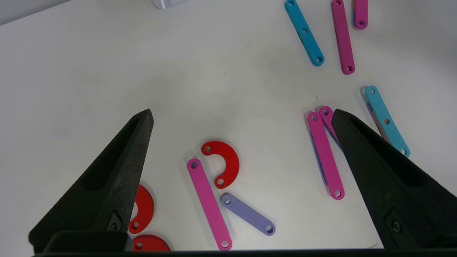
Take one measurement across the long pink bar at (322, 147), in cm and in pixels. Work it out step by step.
Real size: about 13.0 cm
Edges: (311, 112), (339, 199)
Size in the image = sqrt((339 - 311)^2 + (199 - 112)^2) = 91 px
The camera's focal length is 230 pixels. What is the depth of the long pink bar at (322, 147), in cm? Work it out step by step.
Distance = focal length * real size / size in the image = 230 * 13.0 / 91 = 32.9 cm
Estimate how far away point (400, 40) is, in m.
0.38
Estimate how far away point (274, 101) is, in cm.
34.9
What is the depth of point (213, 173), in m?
0.33
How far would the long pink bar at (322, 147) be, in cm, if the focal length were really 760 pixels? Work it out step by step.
Distance = focal length * real size / size in the image = 760 * 13.0 / 91 = 108.6 cm
